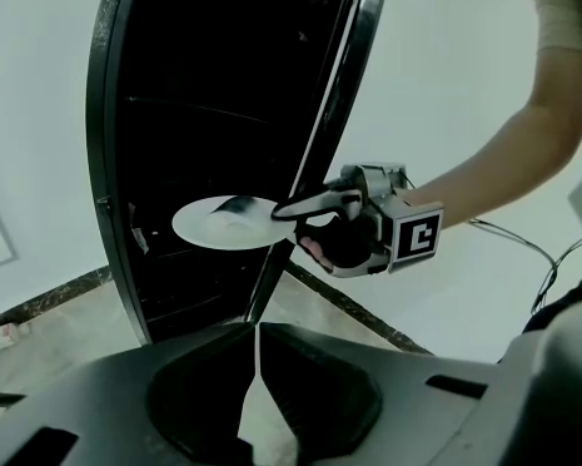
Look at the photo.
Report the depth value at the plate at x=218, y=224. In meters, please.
0.207 meters
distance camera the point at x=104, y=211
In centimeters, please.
16.8 centimeters
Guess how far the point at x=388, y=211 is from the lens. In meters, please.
0.172 meters
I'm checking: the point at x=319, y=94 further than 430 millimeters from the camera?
no
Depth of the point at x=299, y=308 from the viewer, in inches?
32.8 inches
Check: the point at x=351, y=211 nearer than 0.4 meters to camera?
yes
